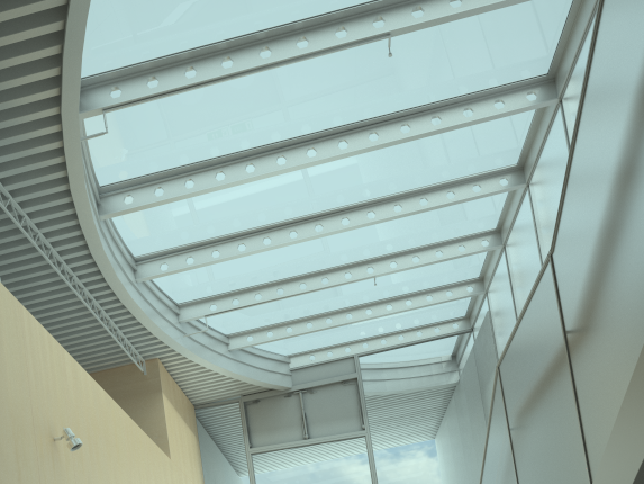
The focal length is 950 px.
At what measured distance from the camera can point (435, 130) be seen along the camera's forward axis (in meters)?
9.88

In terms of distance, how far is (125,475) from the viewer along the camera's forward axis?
9620 mm

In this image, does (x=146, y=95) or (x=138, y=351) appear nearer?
(x=146, y=95)

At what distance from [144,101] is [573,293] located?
508 centimetres

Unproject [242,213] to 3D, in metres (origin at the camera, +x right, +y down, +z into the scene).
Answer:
(-0.87, -0.28, 10.98)

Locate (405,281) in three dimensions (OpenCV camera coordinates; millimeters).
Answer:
(1175, 563, 14151)

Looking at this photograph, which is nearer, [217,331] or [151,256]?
[151,256]

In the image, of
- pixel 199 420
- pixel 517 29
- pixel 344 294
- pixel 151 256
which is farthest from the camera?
pixel 199 420

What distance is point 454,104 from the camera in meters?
9.97

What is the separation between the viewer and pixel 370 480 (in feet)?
50.2

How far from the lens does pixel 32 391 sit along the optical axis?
710cm

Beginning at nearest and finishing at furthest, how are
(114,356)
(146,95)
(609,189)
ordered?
(609,189)
(146,95)
(114,356)

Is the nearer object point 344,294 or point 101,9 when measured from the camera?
point 101,9

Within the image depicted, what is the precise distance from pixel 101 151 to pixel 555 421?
591 cm

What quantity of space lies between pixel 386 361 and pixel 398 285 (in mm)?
2284

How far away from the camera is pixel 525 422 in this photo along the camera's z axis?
4959mm

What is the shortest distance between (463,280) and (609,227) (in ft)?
37.3

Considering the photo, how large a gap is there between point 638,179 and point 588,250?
60 centimetres

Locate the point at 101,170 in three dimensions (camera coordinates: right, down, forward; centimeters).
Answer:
(-204, -63, 945)

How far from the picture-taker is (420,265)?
514 inches

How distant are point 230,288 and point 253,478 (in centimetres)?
400

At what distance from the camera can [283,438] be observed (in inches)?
618

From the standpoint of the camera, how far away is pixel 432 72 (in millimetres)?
9413
